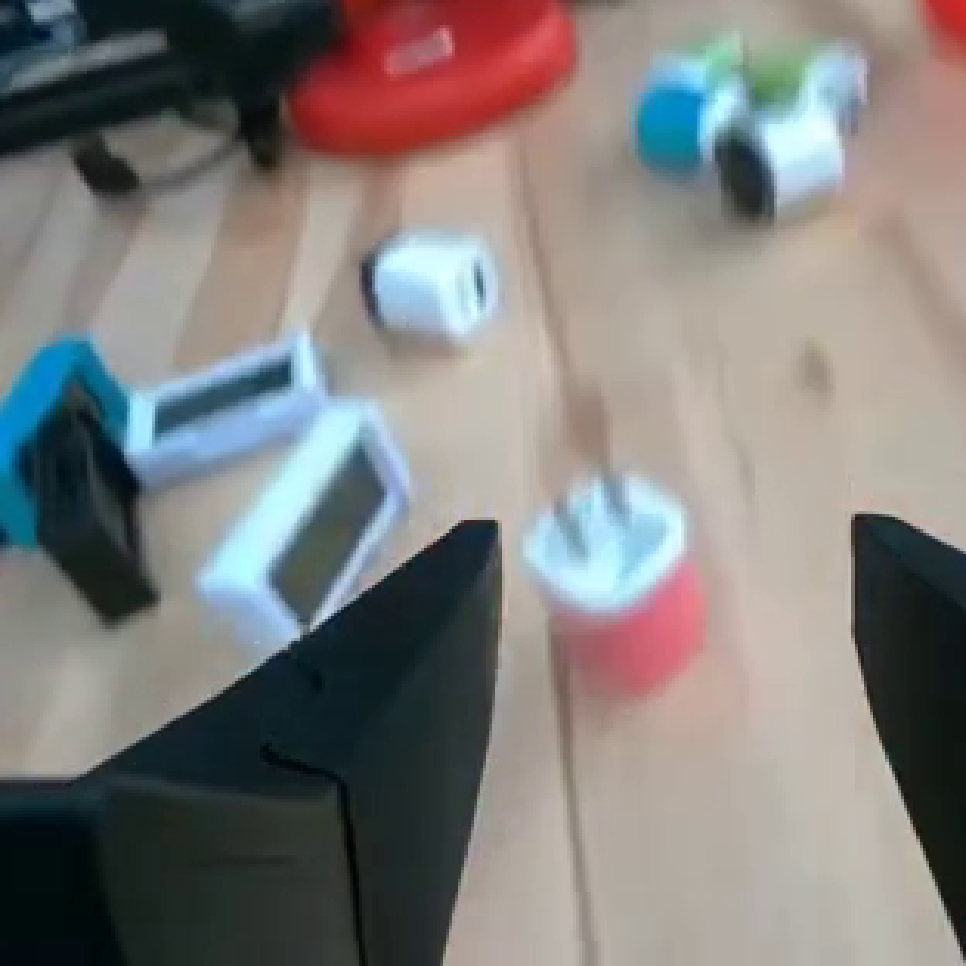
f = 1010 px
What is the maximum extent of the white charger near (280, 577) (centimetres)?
approx. 6.3 centimetres
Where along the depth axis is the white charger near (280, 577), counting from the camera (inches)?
approx. 9.3 inches
